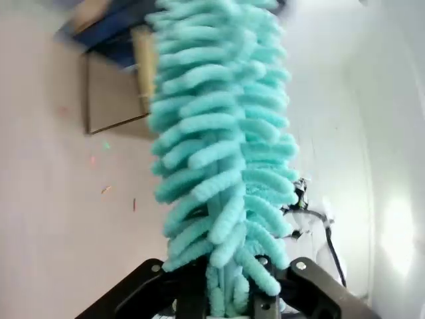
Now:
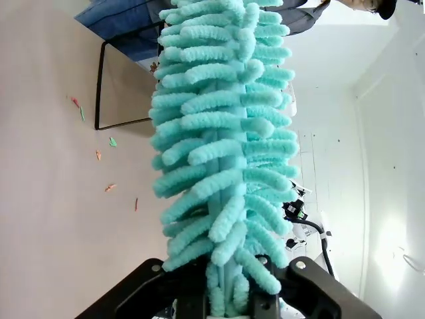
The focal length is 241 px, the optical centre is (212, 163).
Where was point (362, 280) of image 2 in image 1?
[371, 268]
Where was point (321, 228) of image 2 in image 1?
[323, 216]
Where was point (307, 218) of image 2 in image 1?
[308, 208]
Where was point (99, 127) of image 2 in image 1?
[91, 132]
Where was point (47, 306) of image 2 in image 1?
[50, 309]
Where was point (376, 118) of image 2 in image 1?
[373, 104]
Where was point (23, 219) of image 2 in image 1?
[22, 226]
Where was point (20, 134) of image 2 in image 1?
[14, 144]
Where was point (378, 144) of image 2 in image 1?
[377, 130]
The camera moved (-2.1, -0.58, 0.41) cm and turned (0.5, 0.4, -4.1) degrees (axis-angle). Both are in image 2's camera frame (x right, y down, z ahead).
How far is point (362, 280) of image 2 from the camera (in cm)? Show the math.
Match in image 1: (371, 268)
Lens distortion: too large to triangulate
Depth ~ 290.7 cm
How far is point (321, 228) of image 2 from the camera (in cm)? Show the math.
Match in image 1: (323, 216)
Lens distortion: too large to triangulate
Depth ~ 101.6 cm
